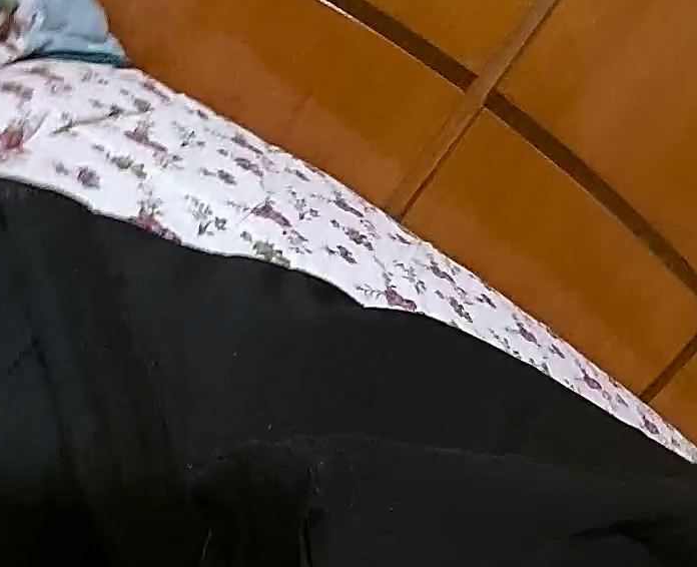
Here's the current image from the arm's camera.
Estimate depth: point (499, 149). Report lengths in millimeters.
603
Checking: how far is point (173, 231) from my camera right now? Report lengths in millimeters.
299
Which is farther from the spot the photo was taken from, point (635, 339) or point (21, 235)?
point (635, 339)
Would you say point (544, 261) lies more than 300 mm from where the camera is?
yes
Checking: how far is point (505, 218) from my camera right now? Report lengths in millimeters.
630
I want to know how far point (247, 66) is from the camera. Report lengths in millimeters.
573
